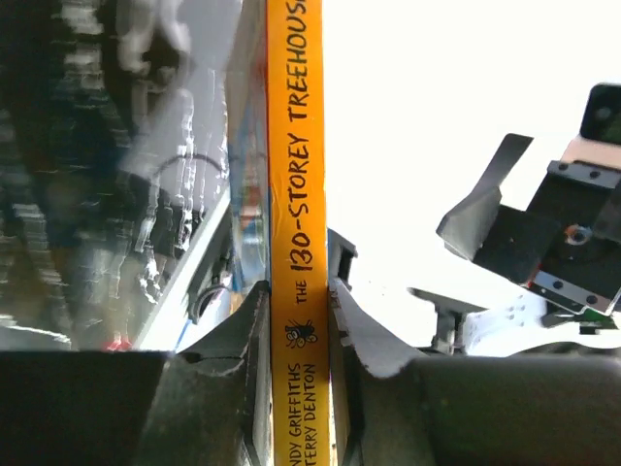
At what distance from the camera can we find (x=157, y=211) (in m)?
0.229

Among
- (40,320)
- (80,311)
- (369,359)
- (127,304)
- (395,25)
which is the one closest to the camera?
(369,359)

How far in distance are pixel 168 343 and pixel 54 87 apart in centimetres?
26.6

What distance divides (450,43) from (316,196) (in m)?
0.556

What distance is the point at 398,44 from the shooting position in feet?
1.851

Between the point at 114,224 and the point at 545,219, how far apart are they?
11.07 inches

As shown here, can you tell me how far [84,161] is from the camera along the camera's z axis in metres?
0.141

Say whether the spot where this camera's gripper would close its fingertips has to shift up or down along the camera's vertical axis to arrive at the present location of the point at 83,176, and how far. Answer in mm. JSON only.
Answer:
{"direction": "up", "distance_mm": 42}

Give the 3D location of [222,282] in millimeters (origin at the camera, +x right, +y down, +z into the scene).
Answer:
(-104, 53, 439)

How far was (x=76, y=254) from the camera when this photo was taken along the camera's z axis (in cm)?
15.2

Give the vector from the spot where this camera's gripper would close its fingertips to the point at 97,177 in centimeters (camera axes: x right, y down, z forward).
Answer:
(-8.5, -4.3, 0.3)

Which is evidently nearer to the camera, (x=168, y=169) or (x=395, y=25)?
(x=168, y=169)

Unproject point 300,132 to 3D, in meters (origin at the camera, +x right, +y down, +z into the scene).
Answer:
(-0.004, -0.033, 0.120)

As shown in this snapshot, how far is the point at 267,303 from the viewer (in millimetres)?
115

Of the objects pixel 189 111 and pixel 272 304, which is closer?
pixel 272 304

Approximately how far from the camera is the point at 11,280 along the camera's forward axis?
0.389 ft

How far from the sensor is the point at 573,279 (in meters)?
0.262

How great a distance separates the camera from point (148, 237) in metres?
0.226

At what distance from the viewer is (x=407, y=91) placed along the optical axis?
61.3 centimetres

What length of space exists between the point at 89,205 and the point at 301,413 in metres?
0.115

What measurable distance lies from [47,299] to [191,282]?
21.0 cm

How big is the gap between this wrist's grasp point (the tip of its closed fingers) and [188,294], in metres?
0.237

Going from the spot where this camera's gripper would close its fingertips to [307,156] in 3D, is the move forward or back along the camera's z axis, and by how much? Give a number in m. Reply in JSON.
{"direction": "back", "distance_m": 0.028}

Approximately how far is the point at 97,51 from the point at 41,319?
0.327ft

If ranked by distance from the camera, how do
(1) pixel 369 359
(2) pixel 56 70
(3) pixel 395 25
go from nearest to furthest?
(1) pixel 369 359 → (2) pixel 56 70 → (3) pixel 395 25

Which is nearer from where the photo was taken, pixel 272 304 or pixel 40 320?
pixel 272 304

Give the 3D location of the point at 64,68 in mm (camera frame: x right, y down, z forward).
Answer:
(-78, -53, 117)
